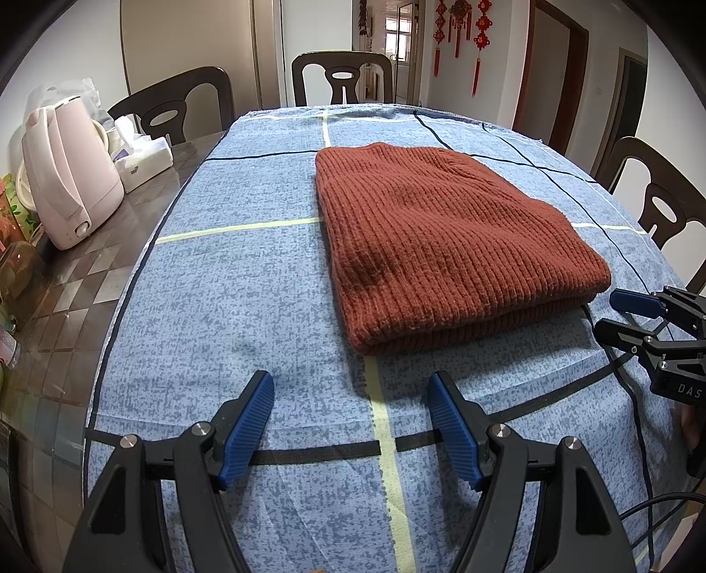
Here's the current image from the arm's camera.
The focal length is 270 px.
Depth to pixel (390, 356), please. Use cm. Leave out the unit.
12.7
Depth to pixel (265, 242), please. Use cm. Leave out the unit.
17.7
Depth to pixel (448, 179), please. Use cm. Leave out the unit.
18.5
